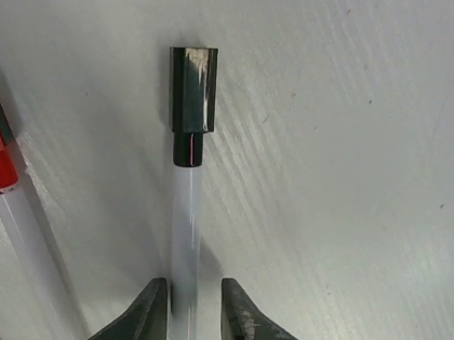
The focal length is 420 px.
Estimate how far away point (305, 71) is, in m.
0.128
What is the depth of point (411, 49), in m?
0.131
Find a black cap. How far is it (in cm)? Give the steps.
Location: (194, 65)
Endpoints: (194, 48), (194, 132)
Size in pixels = 132 − 48 = 84 px
Physical size ≈ 2.2 cm
Depth = focal length × physical size / size in pixels = 420 × 2.2 / 84 = 11.0 cm
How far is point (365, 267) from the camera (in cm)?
16.1
